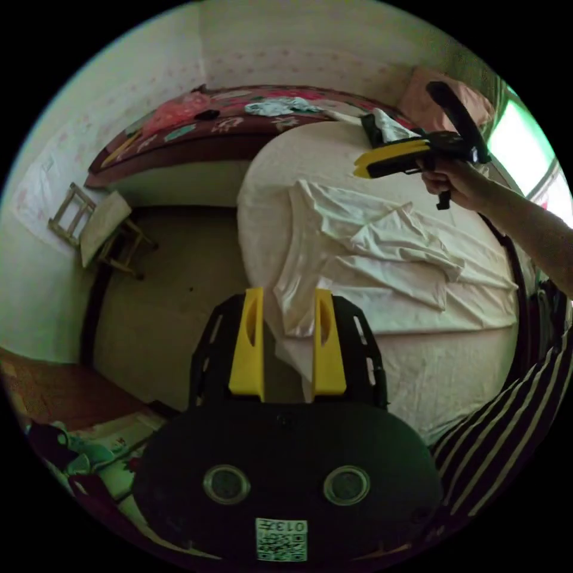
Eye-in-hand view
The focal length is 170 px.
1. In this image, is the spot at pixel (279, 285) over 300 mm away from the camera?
Nope.
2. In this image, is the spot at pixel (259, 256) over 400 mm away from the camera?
Nope.
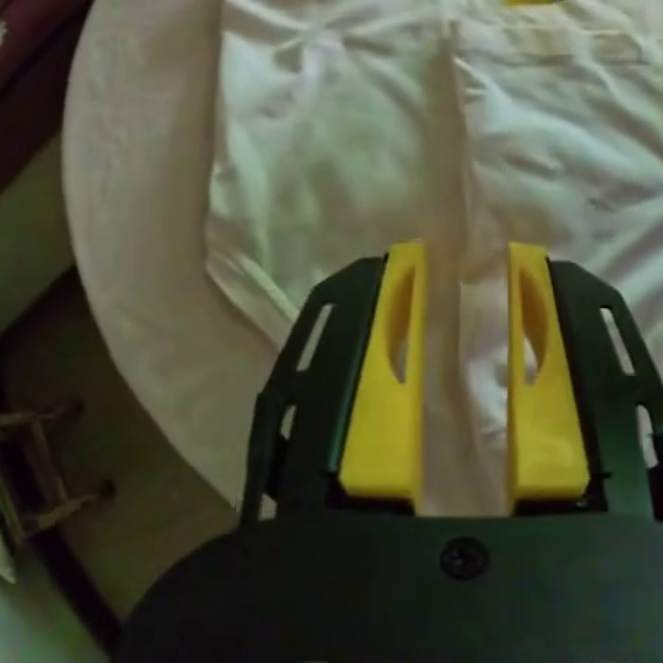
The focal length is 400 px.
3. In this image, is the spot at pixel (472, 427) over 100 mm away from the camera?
Yep.
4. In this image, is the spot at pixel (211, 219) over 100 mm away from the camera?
Yep.
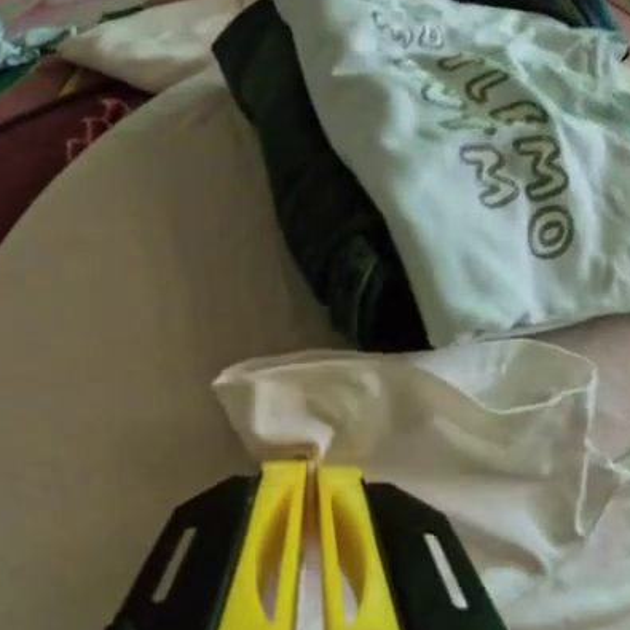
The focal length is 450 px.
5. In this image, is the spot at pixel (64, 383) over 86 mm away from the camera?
Yep.
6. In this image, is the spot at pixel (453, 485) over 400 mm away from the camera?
Nope.
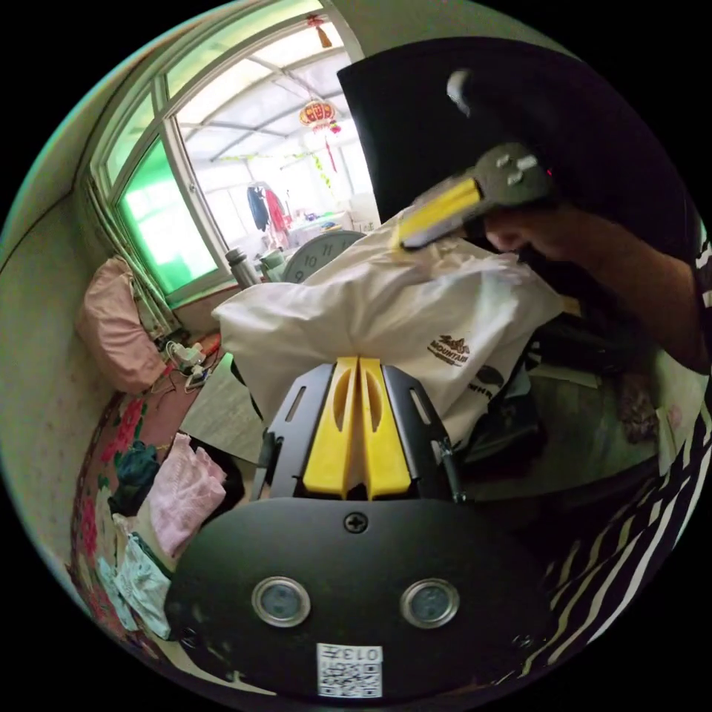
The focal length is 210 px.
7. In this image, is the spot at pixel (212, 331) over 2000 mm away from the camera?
Nope.
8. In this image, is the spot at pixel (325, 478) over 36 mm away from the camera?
Yep.
